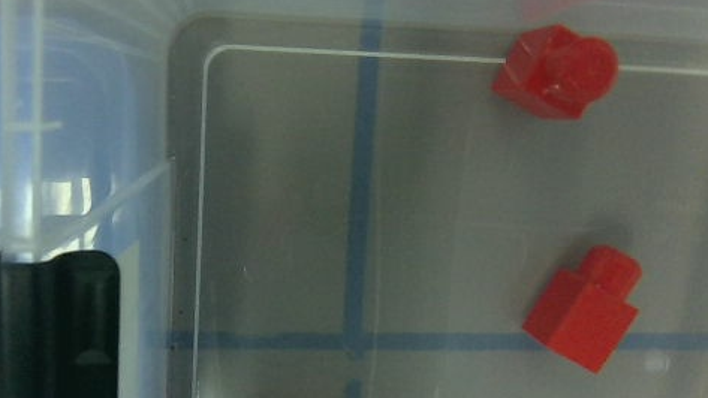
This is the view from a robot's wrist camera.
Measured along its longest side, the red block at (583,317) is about 6 cm.
